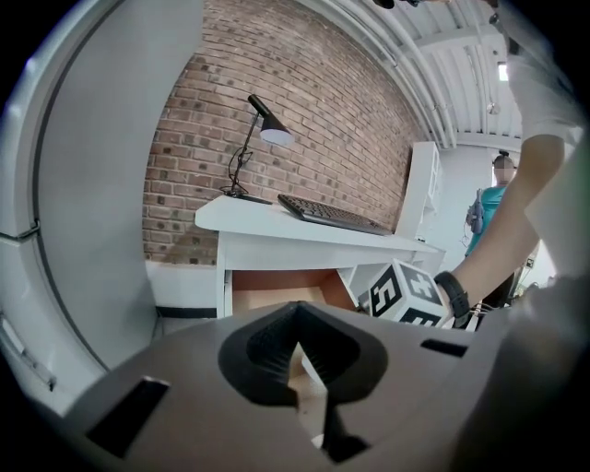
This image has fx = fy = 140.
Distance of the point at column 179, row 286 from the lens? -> 59.0 centimeters
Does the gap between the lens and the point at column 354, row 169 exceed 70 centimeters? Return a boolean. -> true
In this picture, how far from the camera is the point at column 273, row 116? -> 49.3 centimeters
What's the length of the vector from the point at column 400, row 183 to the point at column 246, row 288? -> 186.0 centimeters
